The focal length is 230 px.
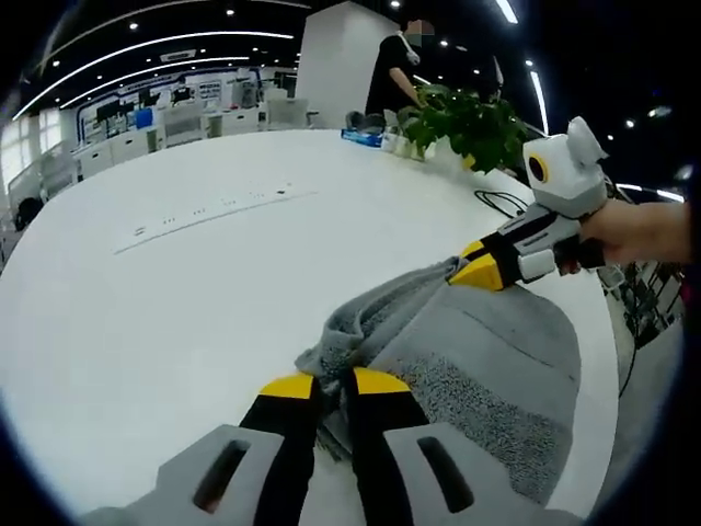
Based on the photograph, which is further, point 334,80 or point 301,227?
point 334,80

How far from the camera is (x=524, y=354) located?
0.394 feet

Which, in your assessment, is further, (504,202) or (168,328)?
(504,202)

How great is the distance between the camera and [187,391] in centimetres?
9.9

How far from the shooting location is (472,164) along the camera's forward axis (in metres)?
0.509

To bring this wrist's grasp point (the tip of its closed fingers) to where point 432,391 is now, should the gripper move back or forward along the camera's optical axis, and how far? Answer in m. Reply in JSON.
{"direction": "back", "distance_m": 0.021}

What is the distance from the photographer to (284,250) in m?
0.213

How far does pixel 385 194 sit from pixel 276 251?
22.8cm

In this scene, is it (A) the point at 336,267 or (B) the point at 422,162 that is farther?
(B) the point at 422,162

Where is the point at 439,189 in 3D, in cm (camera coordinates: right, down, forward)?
(21.3, -17.4, 46.4)

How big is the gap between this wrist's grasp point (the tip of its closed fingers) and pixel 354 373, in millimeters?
25

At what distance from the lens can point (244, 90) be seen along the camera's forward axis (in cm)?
225.4

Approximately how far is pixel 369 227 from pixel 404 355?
0.581 ft

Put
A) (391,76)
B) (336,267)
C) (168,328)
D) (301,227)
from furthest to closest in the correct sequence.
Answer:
(391,76) > (301,227) > (336,267) > (168,328)

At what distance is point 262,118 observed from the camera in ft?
6.745

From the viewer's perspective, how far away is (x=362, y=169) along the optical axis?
46.3 cm

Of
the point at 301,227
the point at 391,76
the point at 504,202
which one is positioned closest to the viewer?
the point at 301,227

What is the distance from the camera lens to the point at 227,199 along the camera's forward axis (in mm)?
278

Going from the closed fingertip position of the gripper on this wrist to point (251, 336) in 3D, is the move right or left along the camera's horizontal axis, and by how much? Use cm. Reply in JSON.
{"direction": "left", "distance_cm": 5.8}

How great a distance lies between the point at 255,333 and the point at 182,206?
0.232m

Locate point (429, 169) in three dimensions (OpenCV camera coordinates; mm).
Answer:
(254, -289, 609)

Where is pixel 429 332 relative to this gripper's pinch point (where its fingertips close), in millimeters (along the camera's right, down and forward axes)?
(57, -9, 12)

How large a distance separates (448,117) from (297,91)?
3.539 m

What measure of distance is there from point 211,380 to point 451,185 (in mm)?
604

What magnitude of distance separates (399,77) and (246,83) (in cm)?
247.9

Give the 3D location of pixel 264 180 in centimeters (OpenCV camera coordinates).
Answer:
(-12.8, -14.1, 34.4)

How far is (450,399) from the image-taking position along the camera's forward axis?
9.9cm
